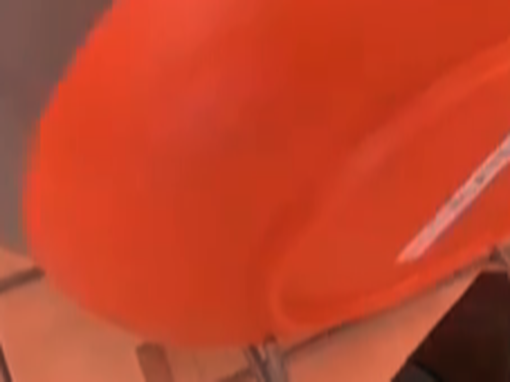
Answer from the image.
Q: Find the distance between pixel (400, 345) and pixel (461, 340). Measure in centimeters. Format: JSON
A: {"value_cm": 21.5}
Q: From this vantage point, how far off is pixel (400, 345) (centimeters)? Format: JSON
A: {"value_cm": 28.3}
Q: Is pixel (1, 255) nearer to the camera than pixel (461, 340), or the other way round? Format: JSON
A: {"value": "pixel (461, 340)"}
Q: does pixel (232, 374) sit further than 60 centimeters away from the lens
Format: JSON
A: {"value": false}
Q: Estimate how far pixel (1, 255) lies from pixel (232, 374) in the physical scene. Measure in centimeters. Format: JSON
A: {"value_cm": 9.8}
